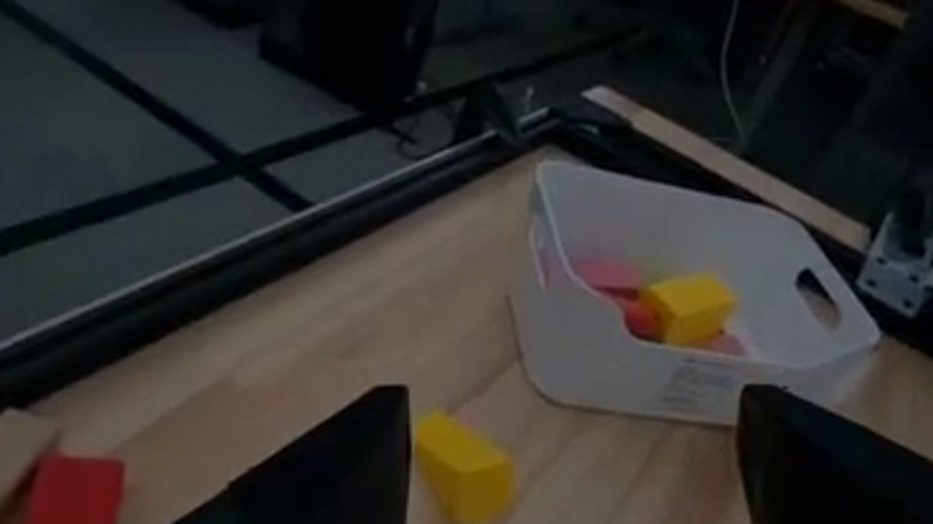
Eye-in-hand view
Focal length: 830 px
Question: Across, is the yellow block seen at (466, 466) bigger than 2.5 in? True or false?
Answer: False.

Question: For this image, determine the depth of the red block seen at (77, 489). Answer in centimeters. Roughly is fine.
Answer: Approximately 31 cm.

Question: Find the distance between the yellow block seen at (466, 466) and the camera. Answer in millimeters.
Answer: Approximately 376 mm.

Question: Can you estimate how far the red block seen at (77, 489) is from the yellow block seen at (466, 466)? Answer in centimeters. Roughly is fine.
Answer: Approximately 16 cm.

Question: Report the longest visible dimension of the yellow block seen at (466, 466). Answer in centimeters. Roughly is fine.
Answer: Approximately 6 cm.

